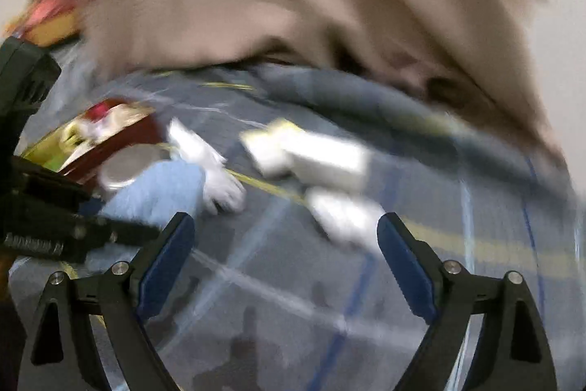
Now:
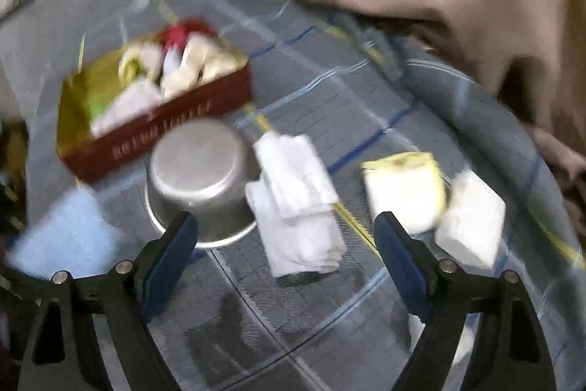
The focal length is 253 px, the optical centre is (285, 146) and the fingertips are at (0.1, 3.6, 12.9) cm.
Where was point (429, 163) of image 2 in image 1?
[292, 126]
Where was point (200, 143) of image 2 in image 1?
[132, 155]
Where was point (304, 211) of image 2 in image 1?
[206, 172]
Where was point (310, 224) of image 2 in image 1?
[213, 180]
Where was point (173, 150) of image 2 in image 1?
[116, 164]
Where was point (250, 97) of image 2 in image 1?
[162, 140]
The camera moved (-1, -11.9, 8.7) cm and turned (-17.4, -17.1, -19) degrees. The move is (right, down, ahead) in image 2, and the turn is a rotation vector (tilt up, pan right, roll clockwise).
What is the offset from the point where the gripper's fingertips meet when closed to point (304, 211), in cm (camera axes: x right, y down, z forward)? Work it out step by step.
Same point in image 1: (206, 172)
Lens distortion: small
Corrected for the turn = (206, 172) rotated by (17.4, 17.1, 19) degrees = (291, 81)
Shift in y = 81 - 211 = -130 px
Pixels from centre = 81 - 146 = -65 px
Depth = (focal length * move down - pixels from centre * move ahead) / shift = (253 * (-11.9) - (-65) * 8.7) / (-130) = (-3010.7 - (-565.5)) / (-130) = -2445.2 / (-130) = 18.8 cm
Right of the camera ≈ 1.4 cm
Down from the camera ≈ 5.0 cm
From the fingertips = (right, down, depth) - fingertips = (1.4, 5.0, 18.8) - (0.1, 3.6, 12.9) = (1.3, 1.4, 5.9) cm
Between the fingers? no
